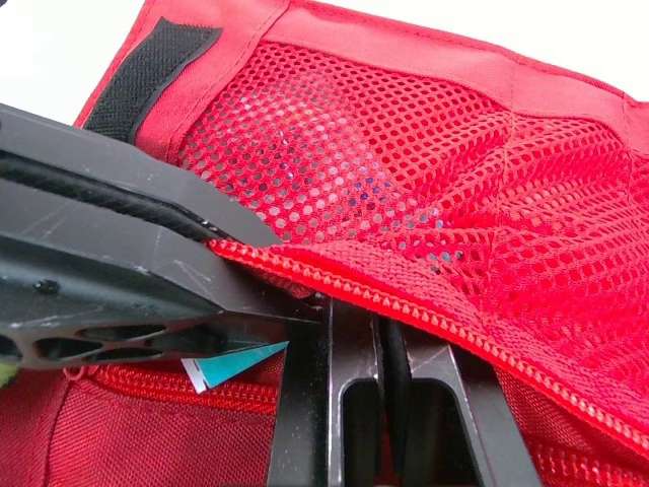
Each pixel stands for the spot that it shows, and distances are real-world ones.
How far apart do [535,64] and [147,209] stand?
0.545 feet

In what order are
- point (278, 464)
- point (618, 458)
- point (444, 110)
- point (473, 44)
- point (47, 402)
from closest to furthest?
point (278, 464)
point (618, 458)
point (47, 402)
point (444, 110)
point (473, 44)

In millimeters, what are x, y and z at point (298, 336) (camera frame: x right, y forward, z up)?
(-5, 67, -15)

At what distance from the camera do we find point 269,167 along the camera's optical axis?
0.380 feet

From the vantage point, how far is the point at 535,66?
0.161m

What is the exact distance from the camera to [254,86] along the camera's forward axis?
137mm

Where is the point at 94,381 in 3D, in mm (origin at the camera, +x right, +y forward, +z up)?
(-59, 101, -35)

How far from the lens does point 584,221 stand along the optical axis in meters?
0.116

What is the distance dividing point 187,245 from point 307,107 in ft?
0.288

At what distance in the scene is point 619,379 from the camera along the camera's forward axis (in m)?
0.092

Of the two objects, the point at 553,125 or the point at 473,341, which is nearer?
the point at 473,341

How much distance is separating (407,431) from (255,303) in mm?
32

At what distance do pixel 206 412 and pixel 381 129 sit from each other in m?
0.094

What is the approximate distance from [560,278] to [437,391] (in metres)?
0.058

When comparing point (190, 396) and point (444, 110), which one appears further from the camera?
point (444, 110)

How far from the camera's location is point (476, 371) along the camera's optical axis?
0.203 ft

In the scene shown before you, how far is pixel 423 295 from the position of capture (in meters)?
0.066

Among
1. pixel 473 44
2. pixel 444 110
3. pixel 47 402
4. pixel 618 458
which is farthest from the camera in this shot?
pixel 473 44

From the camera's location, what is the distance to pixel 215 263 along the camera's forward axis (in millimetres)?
64

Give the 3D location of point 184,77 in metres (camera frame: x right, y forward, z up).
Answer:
(-0.050, 0.137, 0.058)

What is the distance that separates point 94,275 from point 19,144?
0.072 ft

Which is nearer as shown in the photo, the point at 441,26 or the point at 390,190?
the point at 390,190

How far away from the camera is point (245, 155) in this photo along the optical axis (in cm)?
11.8
